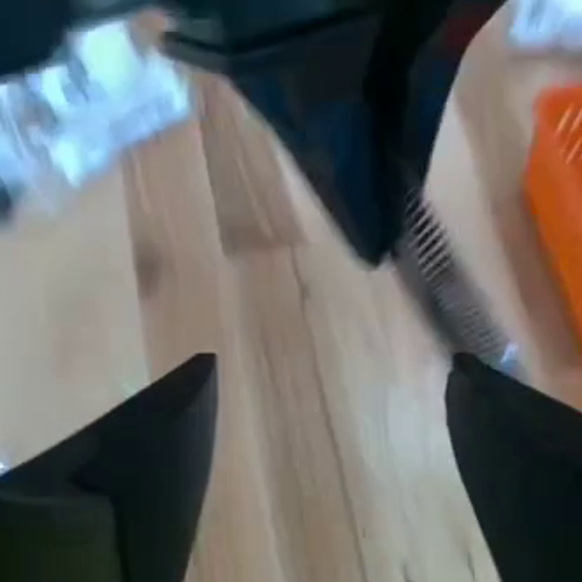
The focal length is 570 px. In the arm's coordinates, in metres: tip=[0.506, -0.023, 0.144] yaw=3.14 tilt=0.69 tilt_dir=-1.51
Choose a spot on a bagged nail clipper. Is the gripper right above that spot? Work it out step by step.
Bagged nail clipper: pixel (6, 145)
Going straight down, the gripper lands at: (319, 432)
Offset right in the picture ≈ -0.155 m
Offset up in the picture ≈ 0.140 m
Picture right, in the arm's axes = (cos(yaw), sin(yaw)) = (cos(3.14), sin(3.14)) = (-1.000, 0.002)
Picture up, in the arm's axes = (-sin(yaw), cos(yaw)) = (-0.002, -1.000)
Move = offset right × picture right + offset up × picture up = -0.155 × (-1.000, 0.002) + 0.140 × (-0.002, -1.000) = (0.155, -0.140) m
Goal = tip + move = (0.506, -0.023) + (0.155, -0.140) = (0.661, -0.163) m
Distance to move = √(0.155² + (-0.140)²) = 0.209 m
Lined up (within 0.02 m)? 0.209 ≥ 0.02, so no
